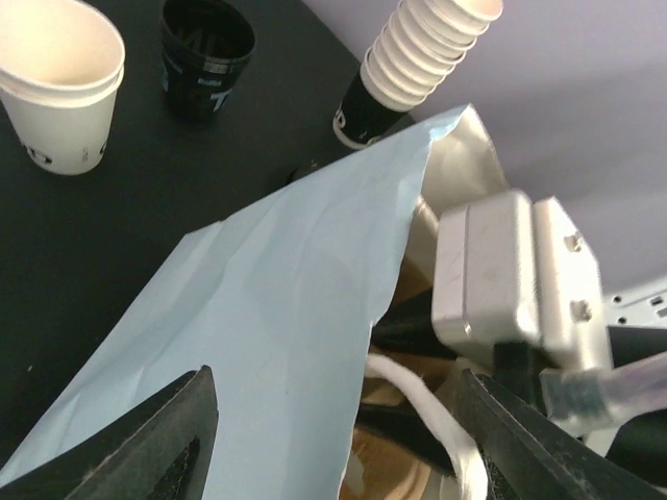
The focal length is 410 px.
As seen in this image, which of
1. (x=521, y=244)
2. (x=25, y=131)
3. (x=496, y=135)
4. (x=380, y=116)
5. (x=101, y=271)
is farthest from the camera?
(x=496, y=135)

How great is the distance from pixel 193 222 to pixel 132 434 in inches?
14.45

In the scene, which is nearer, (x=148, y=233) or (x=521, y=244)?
(x=521, y=244)

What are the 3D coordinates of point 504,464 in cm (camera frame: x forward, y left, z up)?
(7.0, -2.9, -3.7)

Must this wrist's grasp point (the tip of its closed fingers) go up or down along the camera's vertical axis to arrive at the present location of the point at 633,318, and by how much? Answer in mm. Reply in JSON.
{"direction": "down", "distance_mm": 24}

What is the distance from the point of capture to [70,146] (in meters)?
0.33

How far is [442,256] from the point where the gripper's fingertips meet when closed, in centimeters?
4.8

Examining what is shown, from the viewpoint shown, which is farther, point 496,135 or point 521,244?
point 496,135

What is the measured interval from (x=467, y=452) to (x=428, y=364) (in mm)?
125

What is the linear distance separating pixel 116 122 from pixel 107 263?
15.2cm

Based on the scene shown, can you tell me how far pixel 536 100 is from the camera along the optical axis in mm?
576

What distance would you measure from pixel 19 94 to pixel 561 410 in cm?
34.6

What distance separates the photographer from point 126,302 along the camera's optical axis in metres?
0.35

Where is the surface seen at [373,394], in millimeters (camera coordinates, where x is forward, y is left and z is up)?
(189, -18, -66)

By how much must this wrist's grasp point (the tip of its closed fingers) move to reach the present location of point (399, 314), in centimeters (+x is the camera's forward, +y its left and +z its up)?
(9.1, -2.9, 0.5)

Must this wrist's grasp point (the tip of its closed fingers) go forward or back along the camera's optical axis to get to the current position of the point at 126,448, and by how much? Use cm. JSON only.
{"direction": "back", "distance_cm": 3.7}

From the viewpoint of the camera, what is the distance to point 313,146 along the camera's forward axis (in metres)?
0.52

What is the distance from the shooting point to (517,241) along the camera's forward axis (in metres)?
0.10

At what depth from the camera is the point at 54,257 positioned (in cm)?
33.8

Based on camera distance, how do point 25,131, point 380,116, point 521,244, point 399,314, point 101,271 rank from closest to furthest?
point 521,244 → point 399,314 → point 25,131 → point 101,271 → point 380,116

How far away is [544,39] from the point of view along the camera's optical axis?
1.727 feet

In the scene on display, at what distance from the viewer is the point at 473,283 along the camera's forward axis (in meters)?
0.10

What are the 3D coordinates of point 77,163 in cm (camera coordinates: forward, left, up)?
(35.6, 22.6, 7.8)

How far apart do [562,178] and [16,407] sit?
70.2cm

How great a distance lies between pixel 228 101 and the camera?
1.597ft

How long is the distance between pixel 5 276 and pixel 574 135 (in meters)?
0.68

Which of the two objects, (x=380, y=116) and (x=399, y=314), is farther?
(x=380, y=116)
